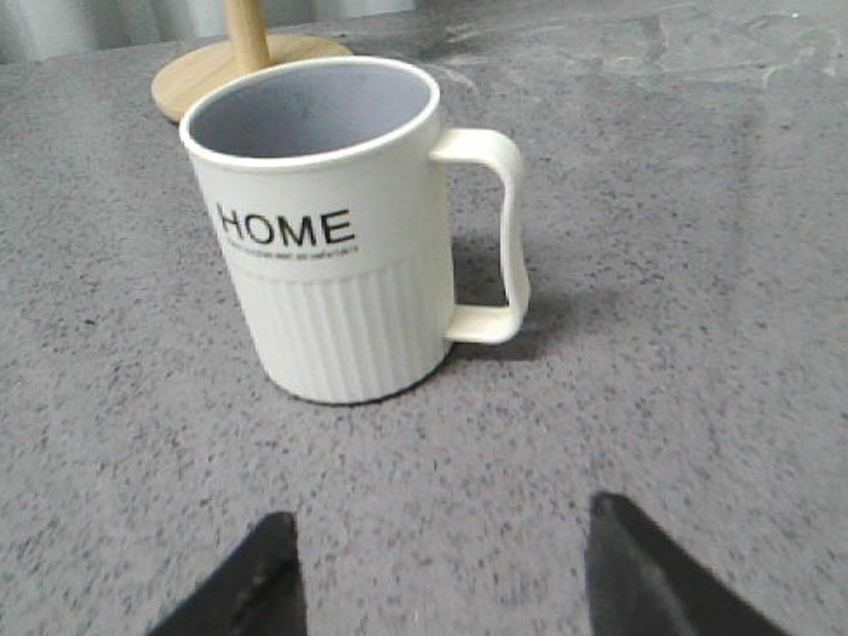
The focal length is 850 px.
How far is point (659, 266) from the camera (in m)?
0.35
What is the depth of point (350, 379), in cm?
29.3
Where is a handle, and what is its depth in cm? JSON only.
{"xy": [477, 324], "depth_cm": 30.9}
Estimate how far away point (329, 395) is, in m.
0.30
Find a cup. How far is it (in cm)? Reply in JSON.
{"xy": [303, 188], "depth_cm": 24.5}
